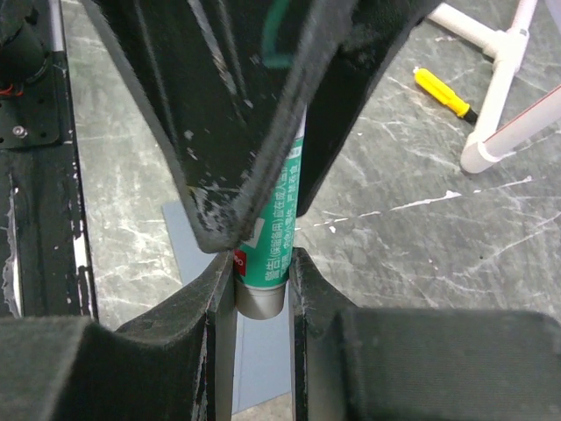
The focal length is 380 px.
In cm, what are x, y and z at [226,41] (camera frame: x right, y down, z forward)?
(-1.2, -3.7, 8.2)

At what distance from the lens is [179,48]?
8.7 centimetres

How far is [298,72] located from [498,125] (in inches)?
20.89

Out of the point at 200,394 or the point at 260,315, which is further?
the point at 260,315

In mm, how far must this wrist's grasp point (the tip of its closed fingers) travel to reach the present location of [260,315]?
28

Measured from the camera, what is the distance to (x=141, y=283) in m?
0.383

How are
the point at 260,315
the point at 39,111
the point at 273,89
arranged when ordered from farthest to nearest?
the point at 39,111 → the point at 260,315 → the point at 273,89

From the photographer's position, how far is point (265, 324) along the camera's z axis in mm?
391

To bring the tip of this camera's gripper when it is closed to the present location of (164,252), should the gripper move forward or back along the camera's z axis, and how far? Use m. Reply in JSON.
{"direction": "forward", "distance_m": 0.246}

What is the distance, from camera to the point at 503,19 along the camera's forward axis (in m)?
0.570

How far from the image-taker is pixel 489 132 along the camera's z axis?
46.3 centimetres

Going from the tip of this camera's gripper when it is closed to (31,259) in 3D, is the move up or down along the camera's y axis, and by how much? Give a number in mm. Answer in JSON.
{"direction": "down", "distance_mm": 30}

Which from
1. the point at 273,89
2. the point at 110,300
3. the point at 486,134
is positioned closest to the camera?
the point at 273,89

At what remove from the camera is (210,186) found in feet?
0.312

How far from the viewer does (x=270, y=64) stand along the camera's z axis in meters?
0.081

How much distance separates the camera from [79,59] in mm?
437

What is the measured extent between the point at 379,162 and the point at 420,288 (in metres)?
0.157

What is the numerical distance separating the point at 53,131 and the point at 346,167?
0.327 metres

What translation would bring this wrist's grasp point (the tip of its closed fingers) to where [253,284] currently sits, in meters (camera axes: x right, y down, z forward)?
(-0.003, 0.006, -0.028)

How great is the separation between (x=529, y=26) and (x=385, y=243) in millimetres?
435

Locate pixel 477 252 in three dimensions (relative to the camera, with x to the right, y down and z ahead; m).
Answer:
(0.238, 0.050, 0.457)

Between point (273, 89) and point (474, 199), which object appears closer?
point (273, 89)

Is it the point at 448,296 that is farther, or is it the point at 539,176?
the point at 539,176

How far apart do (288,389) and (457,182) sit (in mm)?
319

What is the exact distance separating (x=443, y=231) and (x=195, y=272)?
294mm

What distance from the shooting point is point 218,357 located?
0.277ft

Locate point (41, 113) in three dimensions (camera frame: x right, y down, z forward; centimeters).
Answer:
(-25.5, -10.3, 40.2)
